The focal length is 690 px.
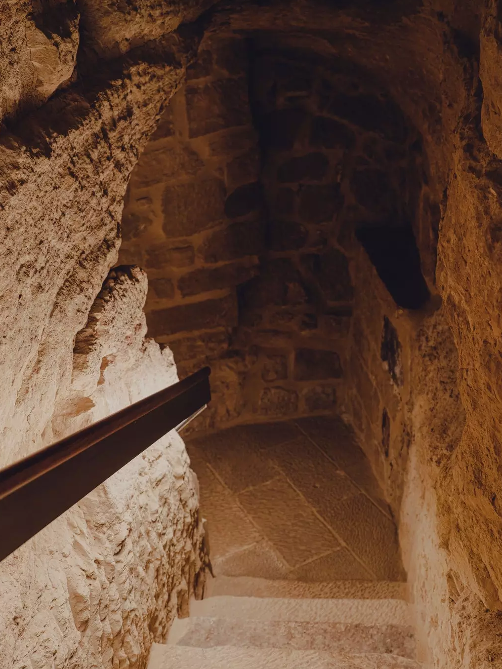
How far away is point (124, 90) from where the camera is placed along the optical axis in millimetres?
1690

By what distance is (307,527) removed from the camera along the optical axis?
11.5 ft

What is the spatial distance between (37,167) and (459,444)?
46.9 inches

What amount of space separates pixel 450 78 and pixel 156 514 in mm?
1666

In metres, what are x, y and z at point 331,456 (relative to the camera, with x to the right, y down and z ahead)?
(0.47, 0.72, 3.96)

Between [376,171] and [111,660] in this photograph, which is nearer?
[111,660]

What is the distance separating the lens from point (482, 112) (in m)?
1.56

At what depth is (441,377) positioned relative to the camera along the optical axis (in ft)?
7.85

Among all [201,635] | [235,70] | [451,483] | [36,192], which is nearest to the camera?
[36,192]

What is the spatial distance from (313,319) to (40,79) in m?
2.85

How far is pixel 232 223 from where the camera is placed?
382 cm

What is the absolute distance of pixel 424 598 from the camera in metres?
2.35

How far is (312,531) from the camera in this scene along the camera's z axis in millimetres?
3455

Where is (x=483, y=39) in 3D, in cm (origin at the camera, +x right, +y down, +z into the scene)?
(50, -63, 153)

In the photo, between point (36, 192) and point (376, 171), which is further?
point (376, 171)

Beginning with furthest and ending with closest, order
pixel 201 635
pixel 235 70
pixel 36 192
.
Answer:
pixel 235 70, pixel 201 635, pixel 36 192

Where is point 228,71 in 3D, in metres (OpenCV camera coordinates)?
(-0.10, -1.26, 3.46)

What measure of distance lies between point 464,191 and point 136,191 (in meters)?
2.37

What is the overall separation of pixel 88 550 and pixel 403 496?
1689 mm

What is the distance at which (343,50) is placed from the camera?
2999mm

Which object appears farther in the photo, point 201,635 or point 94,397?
point 201,635

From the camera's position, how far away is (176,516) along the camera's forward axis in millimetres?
2581

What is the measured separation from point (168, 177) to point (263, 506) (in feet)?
5.88
